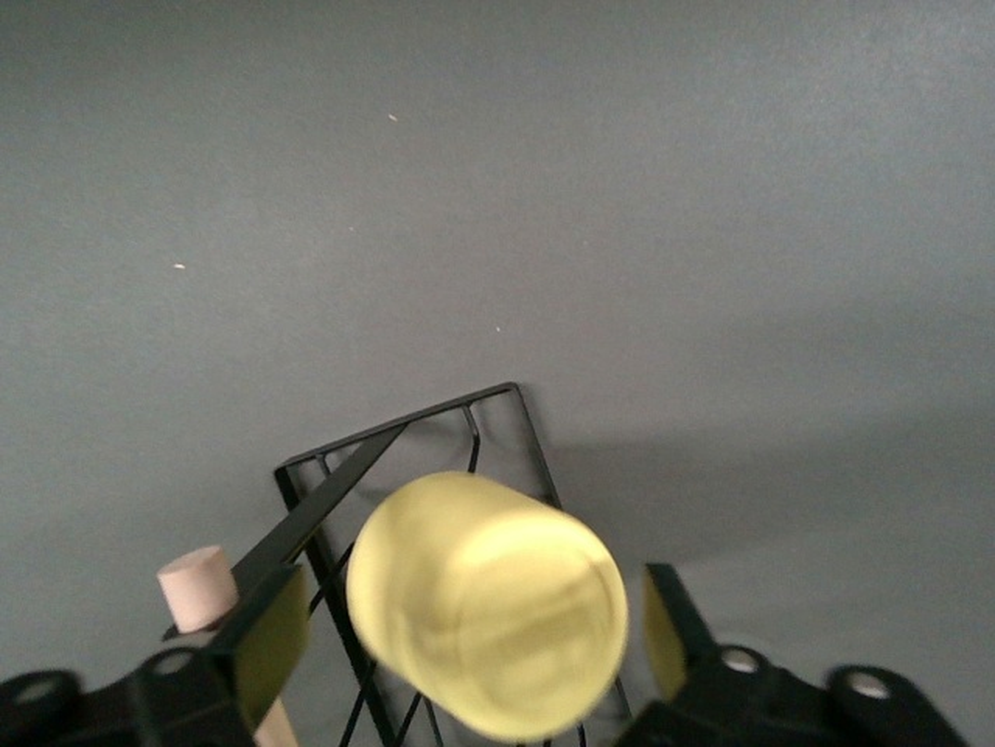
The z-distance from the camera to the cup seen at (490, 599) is 13.8 cm.
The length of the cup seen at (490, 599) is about 8.0 cm.
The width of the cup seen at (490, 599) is 5.5 cm.
